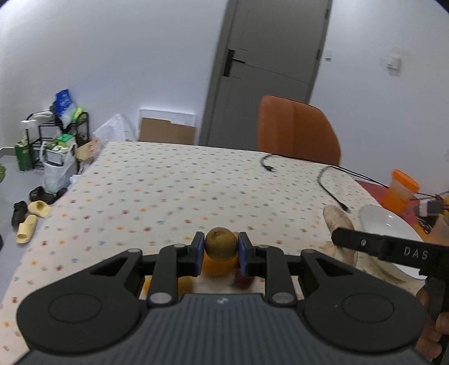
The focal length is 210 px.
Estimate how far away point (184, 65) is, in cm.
136.5
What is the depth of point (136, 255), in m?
0.090
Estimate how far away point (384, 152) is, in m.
0.880
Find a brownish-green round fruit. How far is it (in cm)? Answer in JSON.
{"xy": [220, 243], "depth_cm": 13.0}
